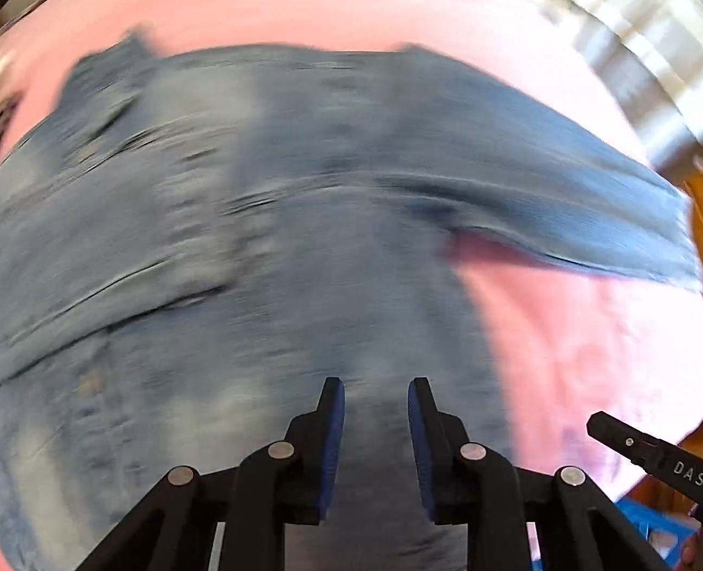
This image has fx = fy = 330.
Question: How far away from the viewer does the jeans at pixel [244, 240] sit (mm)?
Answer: 223 millimeters

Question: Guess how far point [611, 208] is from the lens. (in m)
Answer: 0.277 meters

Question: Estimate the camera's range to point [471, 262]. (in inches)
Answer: 9.6 inches

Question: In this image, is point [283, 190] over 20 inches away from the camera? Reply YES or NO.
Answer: NO

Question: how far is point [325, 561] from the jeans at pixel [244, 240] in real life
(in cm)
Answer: 23.4 centimeters

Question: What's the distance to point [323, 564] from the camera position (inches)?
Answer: 6.8 inches

